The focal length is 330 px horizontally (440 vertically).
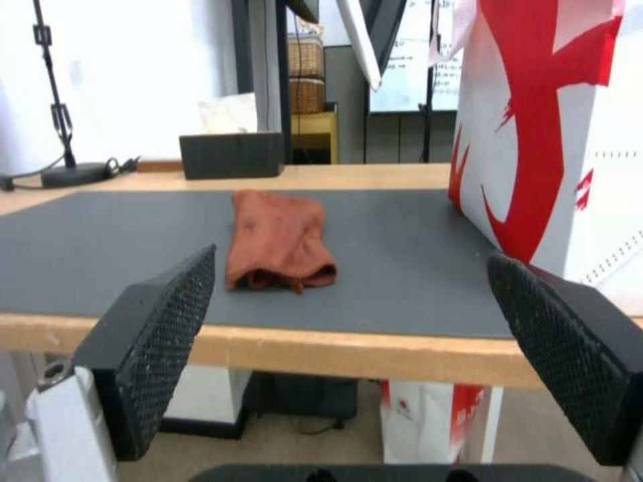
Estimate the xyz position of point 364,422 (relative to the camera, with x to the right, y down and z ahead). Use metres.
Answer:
(0.146, 0.467, 1.126)

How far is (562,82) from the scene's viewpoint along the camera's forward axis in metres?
0.243

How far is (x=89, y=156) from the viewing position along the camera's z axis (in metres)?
1.006

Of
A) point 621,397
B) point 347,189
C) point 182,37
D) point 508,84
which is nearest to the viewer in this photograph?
point 621,397

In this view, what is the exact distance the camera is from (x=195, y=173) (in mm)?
770

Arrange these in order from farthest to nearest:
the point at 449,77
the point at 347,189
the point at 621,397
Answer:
1. the point at 449,77
2. the point at 347,189
3. the point at 621,397

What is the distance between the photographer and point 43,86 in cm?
97.2

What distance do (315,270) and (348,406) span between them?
912mm

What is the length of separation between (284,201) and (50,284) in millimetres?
262

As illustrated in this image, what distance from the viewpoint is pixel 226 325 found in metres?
0.260

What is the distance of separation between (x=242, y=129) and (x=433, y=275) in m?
0.593

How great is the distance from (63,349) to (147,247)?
0.142m

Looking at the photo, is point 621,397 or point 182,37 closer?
point 621,397

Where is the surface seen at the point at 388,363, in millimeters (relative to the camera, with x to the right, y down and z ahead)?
(48, 66, 236)

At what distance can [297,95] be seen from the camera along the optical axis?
2.308m

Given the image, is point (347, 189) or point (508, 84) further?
point (347, 189)

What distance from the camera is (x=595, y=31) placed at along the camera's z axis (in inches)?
8.42

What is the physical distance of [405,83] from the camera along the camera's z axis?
2.320 m

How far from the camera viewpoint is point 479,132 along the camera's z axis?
37.6cm

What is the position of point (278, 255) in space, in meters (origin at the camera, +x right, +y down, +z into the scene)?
(-0.041, 0.009, 0.308)

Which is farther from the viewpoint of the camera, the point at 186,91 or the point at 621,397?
the point at 186,91

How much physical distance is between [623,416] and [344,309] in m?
0.208

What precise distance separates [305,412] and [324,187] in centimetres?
70.5
